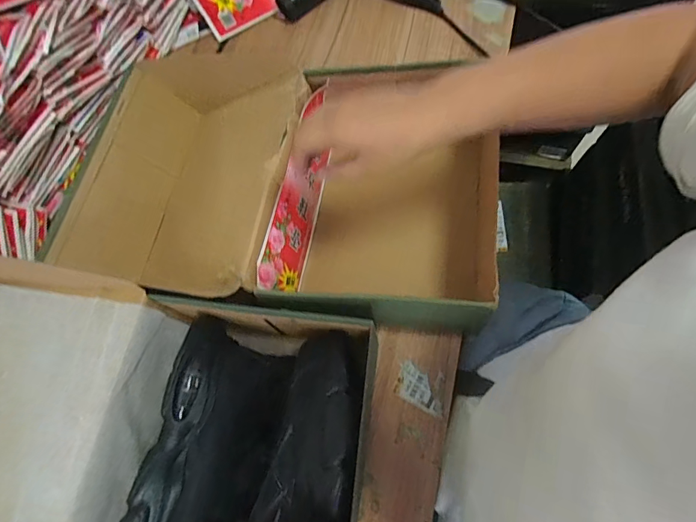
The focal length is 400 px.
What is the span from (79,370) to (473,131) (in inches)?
17.60

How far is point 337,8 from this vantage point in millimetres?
727

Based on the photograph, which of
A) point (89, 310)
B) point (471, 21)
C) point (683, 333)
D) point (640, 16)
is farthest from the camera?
point (471, 21)

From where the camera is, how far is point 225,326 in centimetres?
49.1

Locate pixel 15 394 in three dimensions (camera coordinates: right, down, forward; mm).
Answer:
(-356, 143, 429)

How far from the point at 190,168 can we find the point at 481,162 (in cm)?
43.4

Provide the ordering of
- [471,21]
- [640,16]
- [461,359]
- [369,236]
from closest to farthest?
[640,16], [461,359], [369,236], [471,21]

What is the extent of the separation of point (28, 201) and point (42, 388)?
0.911 feet

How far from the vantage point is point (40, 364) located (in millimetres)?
435

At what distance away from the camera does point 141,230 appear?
57.6 centimetres

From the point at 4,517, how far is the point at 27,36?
0.548 meters

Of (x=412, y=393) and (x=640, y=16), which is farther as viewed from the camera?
(x=412, y=393)

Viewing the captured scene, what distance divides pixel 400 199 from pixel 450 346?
0.670 ft

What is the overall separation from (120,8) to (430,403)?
0.745 m

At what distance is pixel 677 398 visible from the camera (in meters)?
0.186

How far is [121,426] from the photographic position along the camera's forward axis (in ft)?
1.362

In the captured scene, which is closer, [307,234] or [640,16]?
[640,16]

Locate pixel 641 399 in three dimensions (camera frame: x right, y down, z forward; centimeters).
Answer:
(14.6, 6.8, 19.8)

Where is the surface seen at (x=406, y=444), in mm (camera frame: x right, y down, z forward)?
(67, 212, 462)

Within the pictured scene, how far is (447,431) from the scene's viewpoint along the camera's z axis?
462 mm

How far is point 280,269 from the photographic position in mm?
479

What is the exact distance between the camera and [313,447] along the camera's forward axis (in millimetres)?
374

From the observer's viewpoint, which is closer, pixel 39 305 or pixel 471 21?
pixel 39 305
